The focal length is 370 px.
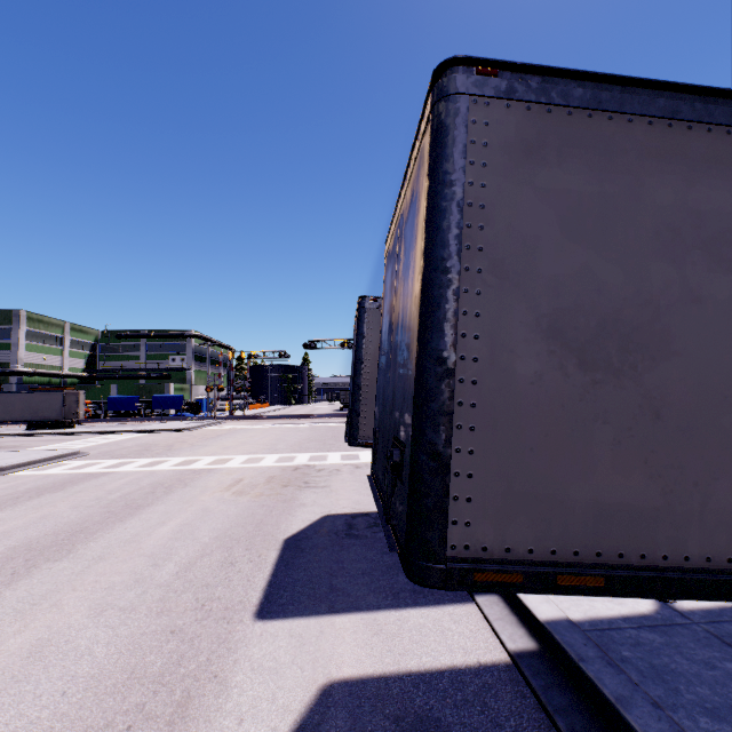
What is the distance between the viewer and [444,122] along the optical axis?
80.9 inches

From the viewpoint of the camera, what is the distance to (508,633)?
405 centimetres

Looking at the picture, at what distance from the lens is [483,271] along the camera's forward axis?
197 centimetres

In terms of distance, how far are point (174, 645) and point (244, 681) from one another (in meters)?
1.09

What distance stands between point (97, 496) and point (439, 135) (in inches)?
500

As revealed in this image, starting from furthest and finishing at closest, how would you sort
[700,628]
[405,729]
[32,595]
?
[32,595]
[700,628]
[405,729]

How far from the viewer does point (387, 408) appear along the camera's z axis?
3.23 metres

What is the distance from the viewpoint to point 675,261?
204 centimetres

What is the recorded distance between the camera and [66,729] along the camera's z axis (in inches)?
121

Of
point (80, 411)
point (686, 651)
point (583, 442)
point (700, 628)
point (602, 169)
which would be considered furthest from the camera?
point (80, 411)

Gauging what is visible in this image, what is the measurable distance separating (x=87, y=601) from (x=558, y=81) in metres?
7.54

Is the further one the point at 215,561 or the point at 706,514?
the point at 215,561

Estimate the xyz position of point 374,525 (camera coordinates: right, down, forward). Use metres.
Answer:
(0.18, 3.35, 7.68)

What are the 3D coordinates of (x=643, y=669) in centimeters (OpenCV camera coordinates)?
(245, 268, 323)

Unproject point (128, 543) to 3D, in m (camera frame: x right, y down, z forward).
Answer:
(-4.54, 3.40, 7.00)

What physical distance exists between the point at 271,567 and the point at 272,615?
134cm

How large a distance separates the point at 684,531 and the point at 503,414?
44.8 inches

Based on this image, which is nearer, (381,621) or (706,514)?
(706,514)

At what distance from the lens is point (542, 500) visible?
189 cm

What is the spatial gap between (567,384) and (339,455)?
15.4 metres

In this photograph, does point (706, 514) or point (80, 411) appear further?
point (80, 411)

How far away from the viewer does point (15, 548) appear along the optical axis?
6.90 metres

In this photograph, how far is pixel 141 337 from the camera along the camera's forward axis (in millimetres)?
64188
